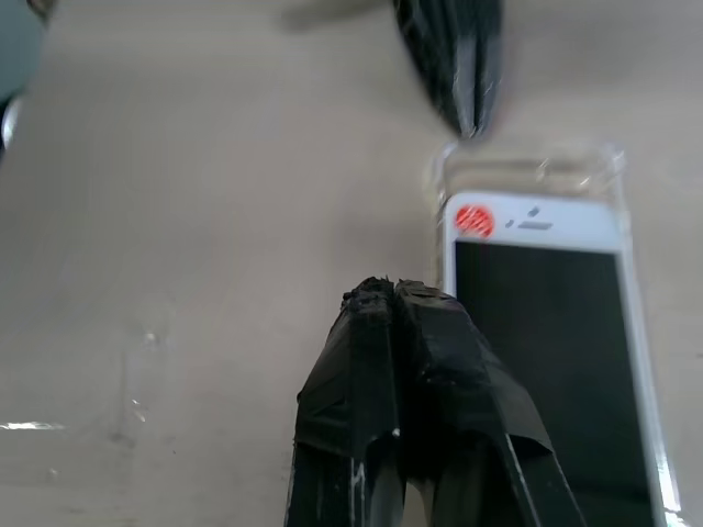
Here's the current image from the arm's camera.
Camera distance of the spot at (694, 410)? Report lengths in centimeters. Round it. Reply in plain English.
Seen from the camera, the spot at (694, 410) lies at a depth of 12 cm.
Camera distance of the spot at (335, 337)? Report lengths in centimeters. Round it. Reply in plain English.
Seen from the camera, the spot at (335, 337) lies at a depth of 8 cm.
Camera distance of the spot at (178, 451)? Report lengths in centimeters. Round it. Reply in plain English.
Seen from the camera, the spot at (178, 451) lies at a depth of 12 cm.
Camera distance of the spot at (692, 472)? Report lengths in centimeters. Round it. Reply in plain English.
Seen from the camera, the spot at (692, 472) lies at a depth of 11 cm.
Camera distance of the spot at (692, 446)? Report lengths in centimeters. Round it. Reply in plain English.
Seen from the camera, the spot at (692, 446) lies at a depth of 12 cm.
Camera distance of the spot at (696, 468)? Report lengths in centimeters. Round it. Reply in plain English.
Seen from the camera, the spot at (696, 468) lies at a depth of 11 cm.
